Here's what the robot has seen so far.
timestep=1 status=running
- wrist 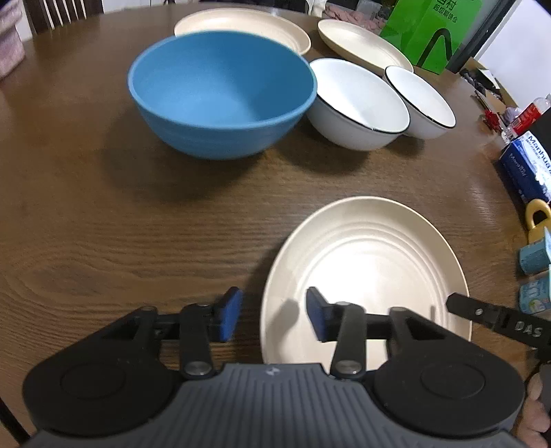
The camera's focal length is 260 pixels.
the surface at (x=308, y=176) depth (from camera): 9.1 inches
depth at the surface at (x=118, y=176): 7.4 inches
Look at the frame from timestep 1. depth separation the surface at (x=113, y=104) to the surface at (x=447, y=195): 2.2 inches
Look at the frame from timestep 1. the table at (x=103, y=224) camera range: 6.7 inches
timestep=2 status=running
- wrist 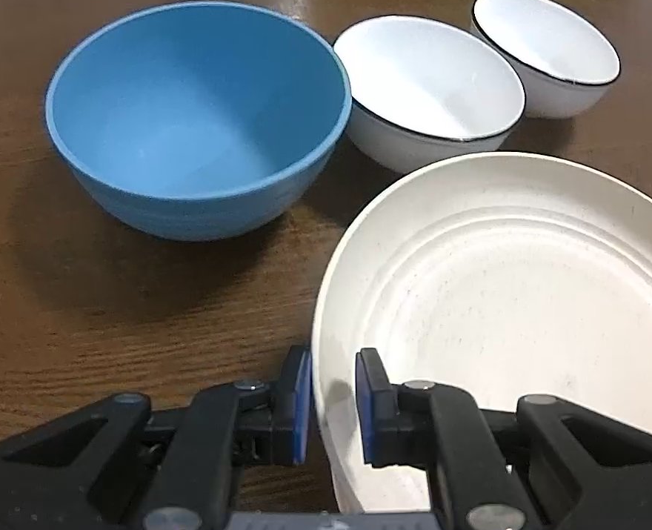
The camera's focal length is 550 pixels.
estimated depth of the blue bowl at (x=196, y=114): 12.3 inches
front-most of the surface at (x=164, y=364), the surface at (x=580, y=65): the surface at (x=164, y=364)
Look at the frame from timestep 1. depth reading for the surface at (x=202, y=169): 8.2 inches
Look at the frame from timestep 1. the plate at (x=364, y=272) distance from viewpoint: 7.7 inches
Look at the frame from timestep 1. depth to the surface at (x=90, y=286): 5.9 inches
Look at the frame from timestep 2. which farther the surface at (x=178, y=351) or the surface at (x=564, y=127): the surface at (x=564, y=127)
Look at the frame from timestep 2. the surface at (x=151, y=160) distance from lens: 11.7 inches
